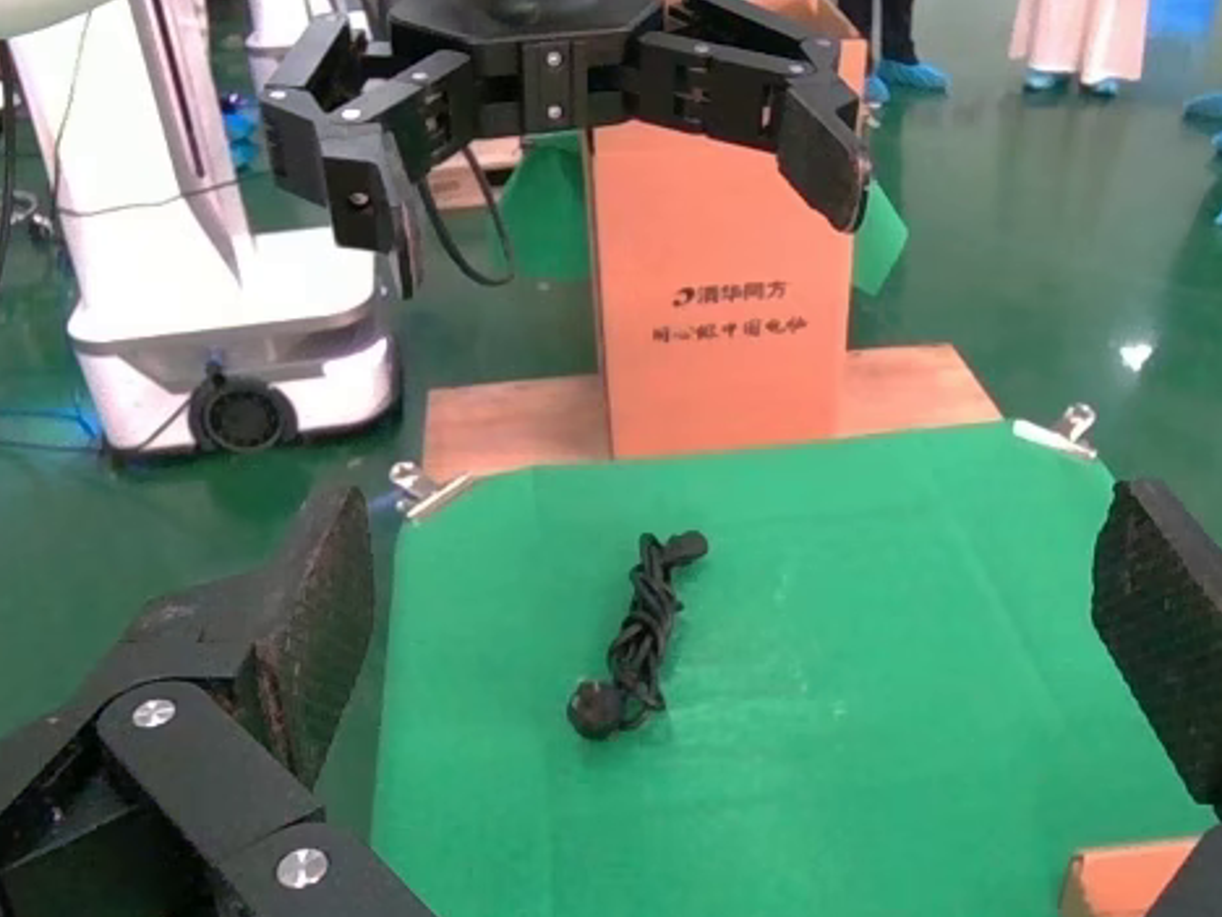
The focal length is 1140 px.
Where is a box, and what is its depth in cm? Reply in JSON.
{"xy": [719, 254], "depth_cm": 182.0}
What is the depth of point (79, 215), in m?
2.086
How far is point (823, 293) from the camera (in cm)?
189.2
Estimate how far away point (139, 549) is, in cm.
213.3
